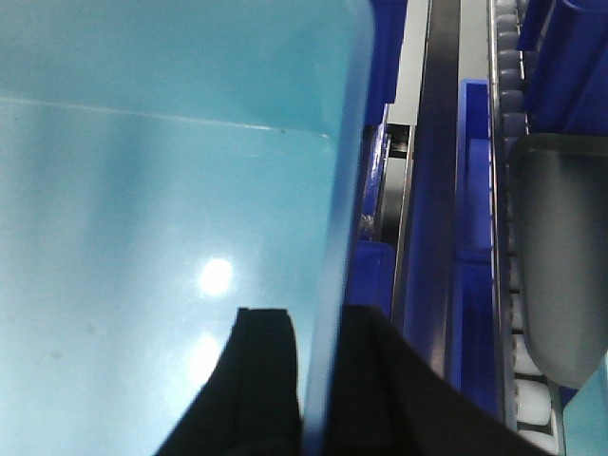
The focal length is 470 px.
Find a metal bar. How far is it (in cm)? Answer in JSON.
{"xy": [427, 271], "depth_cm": 39.2}
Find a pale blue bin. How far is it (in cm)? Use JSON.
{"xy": [180, 135], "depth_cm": 23.2}
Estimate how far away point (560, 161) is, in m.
0.451
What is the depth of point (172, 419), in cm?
20.9
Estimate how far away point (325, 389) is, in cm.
8.3
